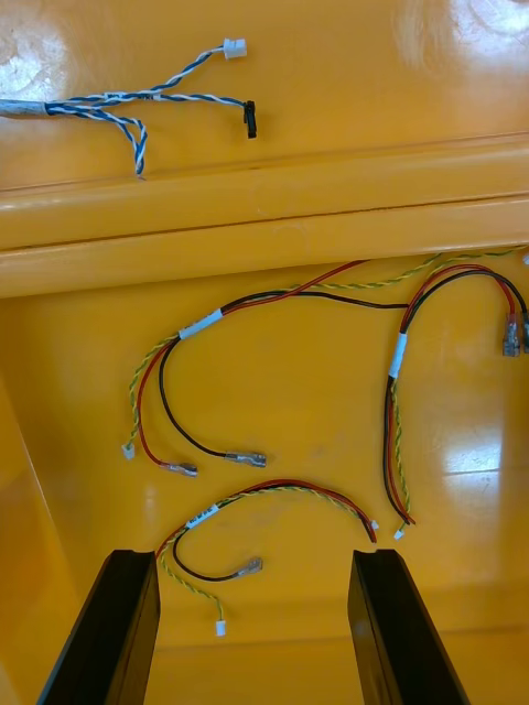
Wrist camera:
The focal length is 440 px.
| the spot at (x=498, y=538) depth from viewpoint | 27 centimetres |
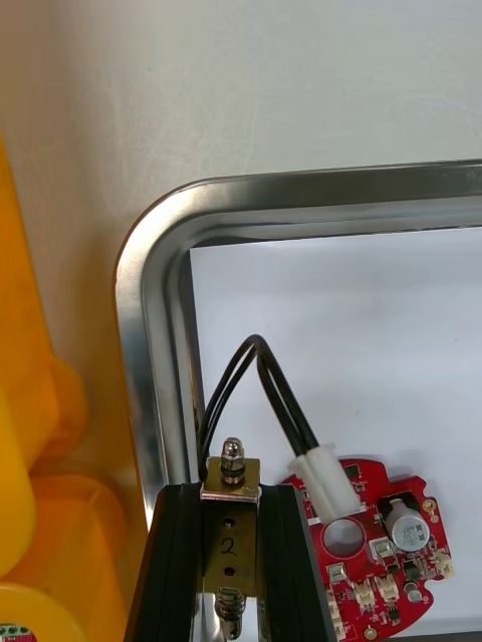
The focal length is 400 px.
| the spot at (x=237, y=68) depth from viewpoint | 15 centimetres |
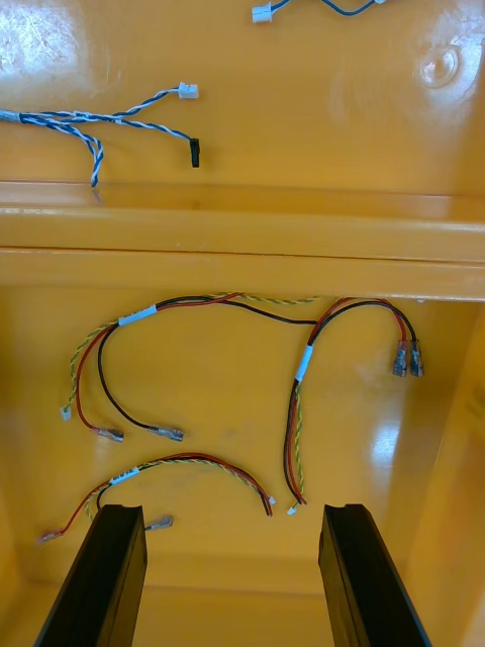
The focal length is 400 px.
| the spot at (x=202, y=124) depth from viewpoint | 19 centimetres |
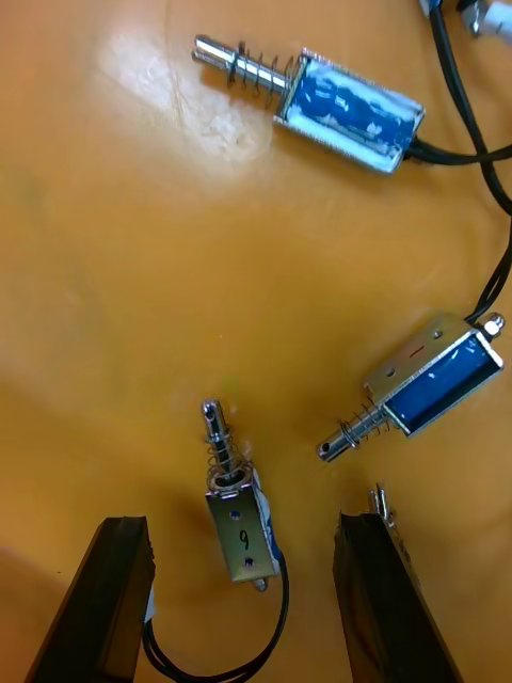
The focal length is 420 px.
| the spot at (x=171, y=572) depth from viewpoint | 13 centimetres |
